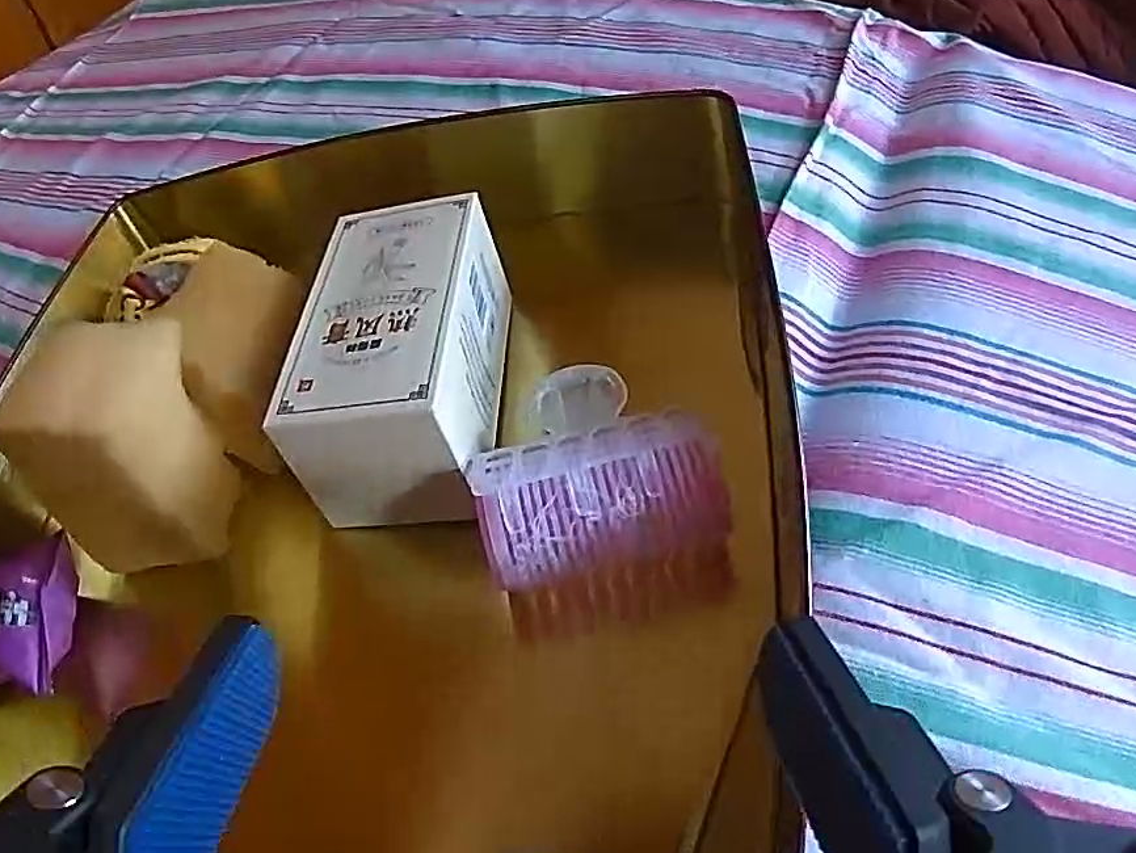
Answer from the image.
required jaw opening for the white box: 6.7 centimetres
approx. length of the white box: 10.6 centimetres
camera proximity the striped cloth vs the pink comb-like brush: The pink comb-like brush
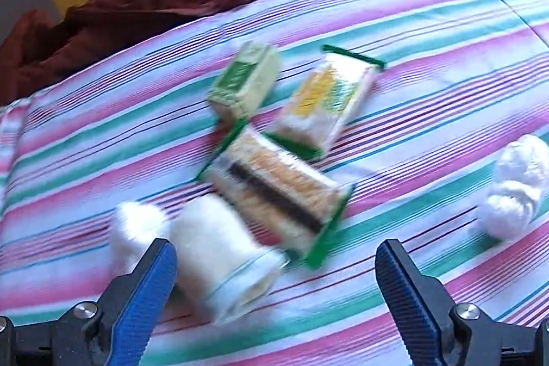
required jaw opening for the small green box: 4.2 centimetres
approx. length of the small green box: 7.6 centimetres
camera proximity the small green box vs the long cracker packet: The long cracker packet
